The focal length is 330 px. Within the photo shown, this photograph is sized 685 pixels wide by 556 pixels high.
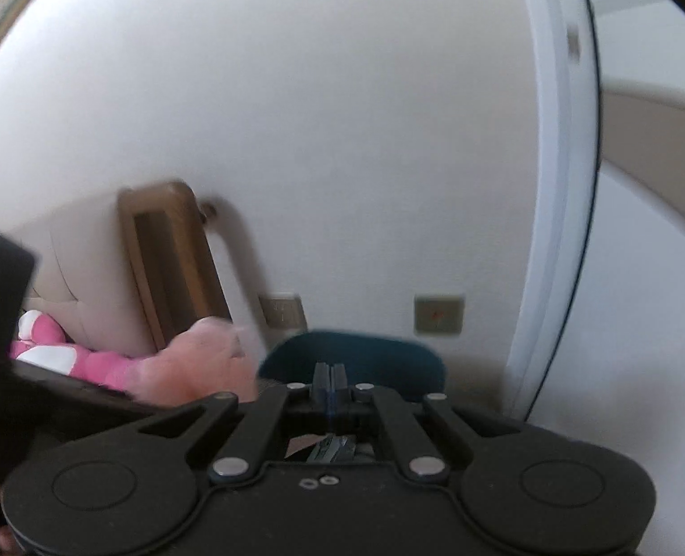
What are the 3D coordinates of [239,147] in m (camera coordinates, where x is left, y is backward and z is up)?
(0.157, -0.465, 0.203)

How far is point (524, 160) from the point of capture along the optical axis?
1.273 feet

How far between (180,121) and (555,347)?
28.36 inches

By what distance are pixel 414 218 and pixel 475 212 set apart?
92mm

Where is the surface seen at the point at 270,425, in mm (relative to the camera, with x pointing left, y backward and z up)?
(17, -72, -35)

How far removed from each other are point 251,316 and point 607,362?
2.028 ft

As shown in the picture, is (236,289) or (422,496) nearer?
(422,496)

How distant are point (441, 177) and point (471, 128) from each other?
0.274ft

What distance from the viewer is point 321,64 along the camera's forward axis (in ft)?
1.24

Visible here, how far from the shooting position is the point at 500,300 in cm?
51.1

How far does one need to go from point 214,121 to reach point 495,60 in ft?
1.37

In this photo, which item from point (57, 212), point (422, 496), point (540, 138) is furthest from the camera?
point (57, 212)

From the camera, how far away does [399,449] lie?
0.06 meters

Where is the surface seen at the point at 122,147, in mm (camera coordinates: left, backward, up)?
(414, -491, 256)

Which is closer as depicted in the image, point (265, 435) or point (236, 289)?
point (265, 435)

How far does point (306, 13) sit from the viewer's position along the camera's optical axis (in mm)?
339

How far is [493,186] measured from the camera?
421 mm

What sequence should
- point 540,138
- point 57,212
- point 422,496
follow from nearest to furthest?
point 422,496, point 540,138, point 57,212

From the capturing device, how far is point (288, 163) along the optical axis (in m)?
0.47

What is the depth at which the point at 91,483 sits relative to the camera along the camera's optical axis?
3.8 cm

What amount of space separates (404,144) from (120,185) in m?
0.54

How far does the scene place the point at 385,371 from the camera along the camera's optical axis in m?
0.43

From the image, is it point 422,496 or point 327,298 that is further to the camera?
point 327,298
